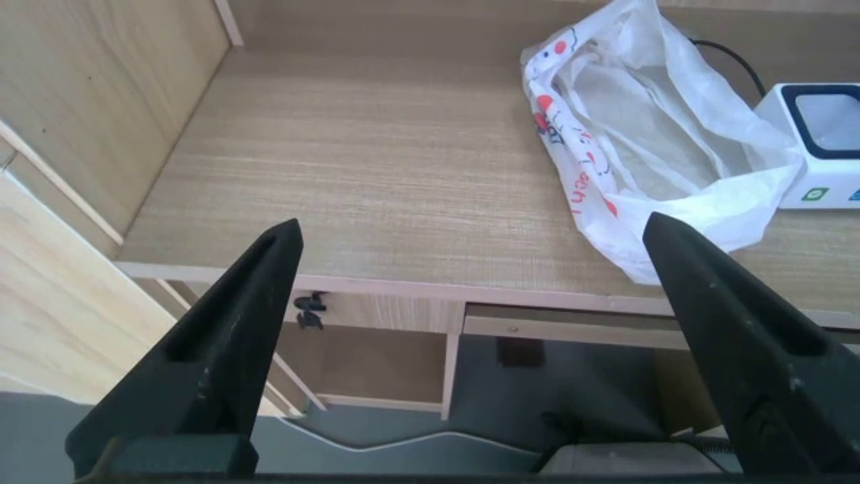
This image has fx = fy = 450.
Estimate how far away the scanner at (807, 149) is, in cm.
43.6
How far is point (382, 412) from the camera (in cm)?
100.5
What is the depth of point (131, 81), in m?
0.403
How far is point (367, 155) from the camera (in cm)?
46.4
